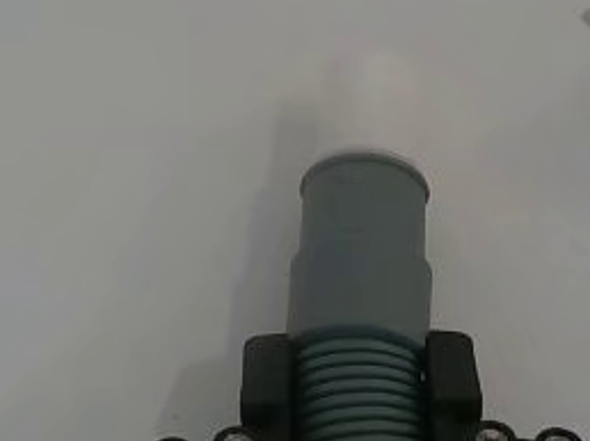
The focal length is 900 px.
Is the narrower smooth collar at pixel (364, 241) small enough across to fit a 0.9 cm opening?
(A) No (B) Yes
(A)
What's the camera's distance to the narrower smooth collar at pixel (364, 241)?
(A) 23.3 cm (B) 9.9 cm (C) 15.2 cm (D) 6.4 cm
(C)
